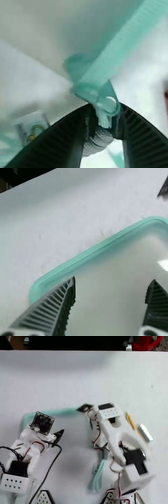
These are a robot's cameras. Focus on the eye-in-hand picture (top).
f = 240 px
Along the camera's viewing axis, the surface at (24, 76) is 14.6 cm out.
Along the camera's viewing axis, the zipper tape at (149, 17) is 10.0 cm out.
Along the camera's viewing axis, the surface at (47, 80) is 14.3 cm out.
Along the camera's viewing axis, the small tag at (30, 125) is 17.4 cm out.
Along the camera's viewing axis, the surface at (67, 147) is 9.9 cm out.
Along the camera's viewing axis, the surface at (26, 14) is 11.8 cm out.
